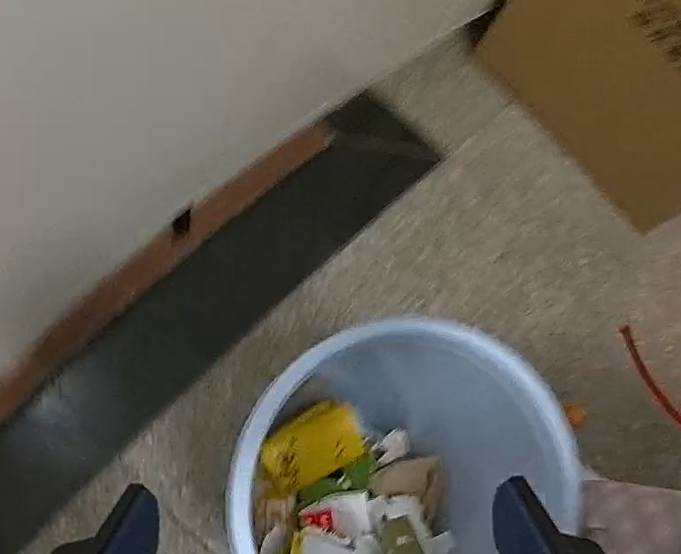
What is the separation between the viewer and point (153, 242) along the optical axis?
0.566 metres

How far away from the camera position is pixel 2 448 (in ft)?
1.535

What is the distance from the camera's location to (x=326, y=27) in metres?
0.472

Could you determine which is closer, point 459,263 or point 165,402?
point 165,402

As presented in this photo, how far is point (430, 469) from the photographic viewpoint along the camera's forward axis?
0.497m

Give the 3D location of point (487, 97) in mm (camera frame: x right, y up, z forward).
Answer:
(238, 297, 835)

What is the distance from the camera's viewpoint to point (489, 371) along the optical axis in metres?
0.373

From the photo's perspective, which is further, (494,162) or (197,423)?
(494,162)

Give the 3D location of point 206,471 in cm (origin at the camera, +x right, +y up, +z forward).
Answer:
(-13.7, -19.6, 52.0)

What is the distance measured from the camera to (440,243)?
27.51 inches

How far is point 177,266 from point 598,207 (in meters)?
0.652

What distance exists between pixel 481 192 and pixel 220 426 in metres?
0.474

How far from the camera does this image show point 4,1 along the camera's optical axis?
0.616ft

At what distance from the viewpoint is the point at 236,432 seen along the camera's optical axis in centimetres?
54.3

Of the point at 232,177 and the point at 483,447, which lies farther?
the point at 232,177

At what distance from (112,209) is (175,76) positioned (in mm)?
134

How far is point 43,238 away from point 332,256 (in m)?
0.352

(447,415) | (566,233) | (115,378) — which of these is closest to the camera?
(447,415)

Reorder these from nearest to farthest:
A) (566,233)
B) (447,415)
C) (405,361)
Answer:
(405,361) → (447,415) → (566,233)

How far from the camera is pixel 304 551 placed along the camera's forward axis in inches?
16.34

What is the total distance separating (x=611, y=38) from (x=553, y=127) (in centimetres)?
20.3

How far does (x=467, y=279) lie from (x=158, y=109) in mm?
451

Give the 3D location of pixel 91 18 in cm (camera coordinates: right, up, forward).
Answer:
(-12.8, 14.1, 24.5)
